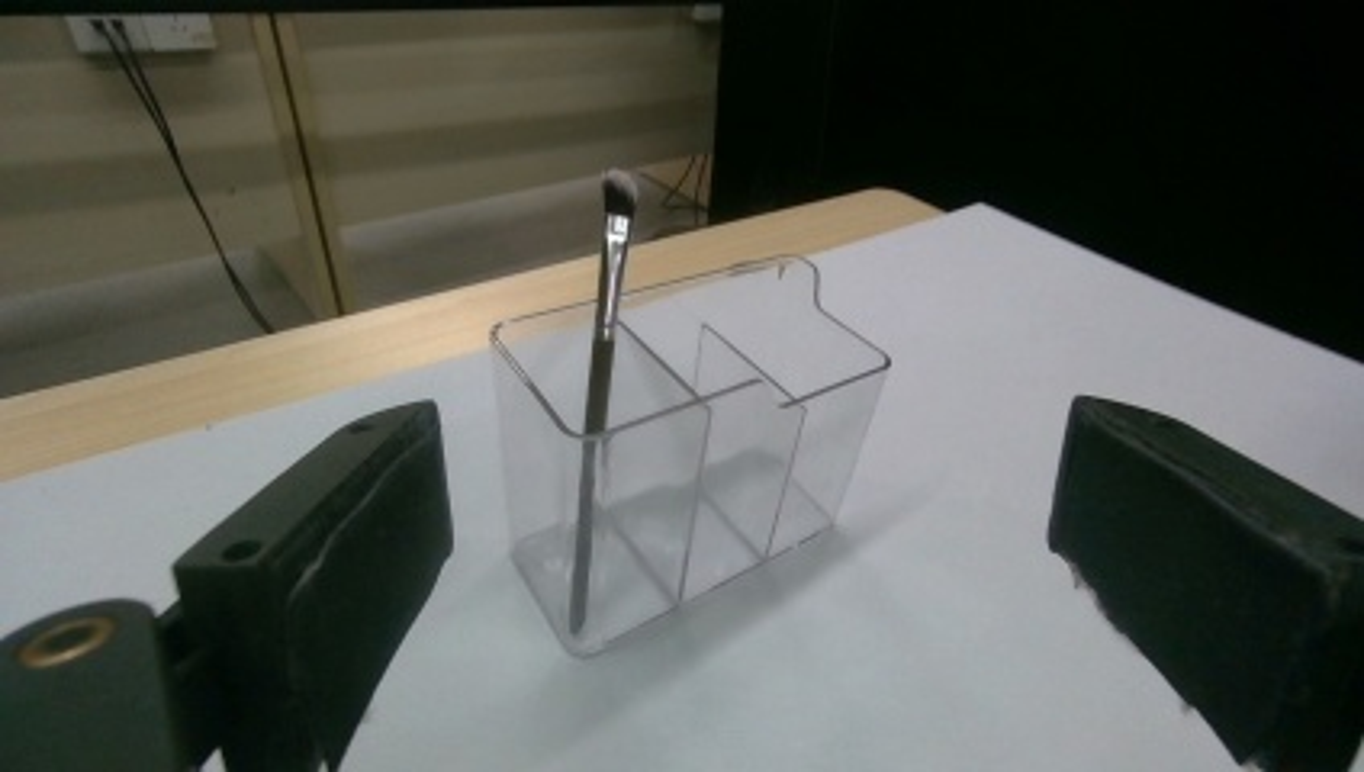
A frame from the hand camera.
is the organizer seen at <673, 490> less than 0.08 m across
No
To move the makeup brush seen at <619, 184> onto the spot where the organizer seen at <673, 490> is, which way and how far in camera left/right, up/down and forward/back? (in m)
0.017 m right, 0.095 m down, 0.011 m back
